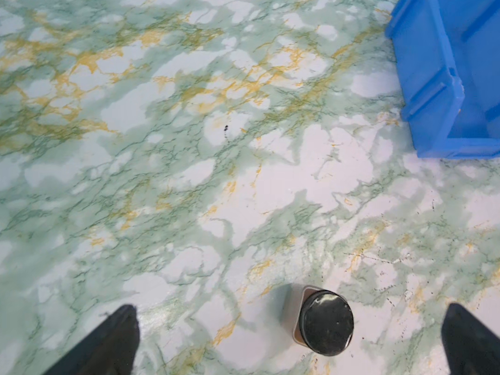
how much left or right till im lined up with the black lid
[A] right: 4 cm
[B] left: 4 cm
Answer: [A]
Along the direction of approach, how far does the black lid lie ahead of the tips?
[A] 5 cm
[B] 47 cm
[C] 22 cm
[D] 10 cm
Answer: [D]
